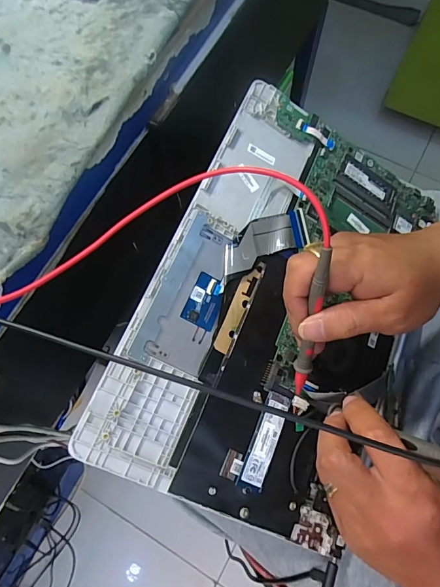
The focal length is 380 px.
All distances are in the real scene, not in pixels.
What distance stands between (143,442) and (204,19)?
13.23 inches

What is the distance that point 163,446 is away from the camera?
28.0 cm

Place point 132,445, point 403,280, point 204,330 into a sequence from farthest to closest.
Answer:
point 204,330, point 132,445, point 403,280

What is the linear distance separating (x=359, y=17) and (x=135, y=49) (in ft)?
4.725

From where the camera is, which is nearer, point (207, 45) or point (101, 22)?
point (101, 22)

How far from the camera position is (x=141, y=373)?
283mm

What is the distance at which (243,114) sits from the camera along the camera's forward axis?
34.4cm

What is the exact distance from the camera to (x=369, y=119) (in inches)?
48.69

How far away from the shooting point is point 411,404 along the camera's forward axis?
1.186 feet

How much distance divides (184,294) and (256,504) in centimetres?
17.1

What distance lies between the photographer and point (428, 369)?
362 millimetres

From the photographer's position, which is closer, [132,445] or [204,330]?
[132,445]

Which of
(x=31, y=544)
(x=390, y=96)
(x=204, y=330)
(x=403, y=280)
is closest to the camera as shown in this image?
(x=403, y=280)

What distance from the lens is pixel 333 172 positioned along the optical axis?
365 mm

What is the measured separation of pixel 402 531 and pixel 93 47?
1.204 ft

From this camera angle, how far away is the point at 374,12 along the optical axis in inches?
53.79

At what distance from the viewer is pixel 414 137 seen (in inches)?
46.36

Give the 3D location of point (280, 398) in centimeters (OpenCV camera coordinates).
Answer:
(4.9, 8.6, 31.3)

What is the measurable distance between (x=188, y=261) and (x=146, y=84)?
134 mm

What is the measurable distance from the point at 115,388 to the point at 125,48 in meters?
0.242

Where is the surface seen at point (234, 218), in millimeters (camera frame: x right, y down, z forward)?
(12, -64, 329)

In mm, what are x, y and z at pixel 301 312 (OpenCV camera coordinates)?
(54, 13, 256)
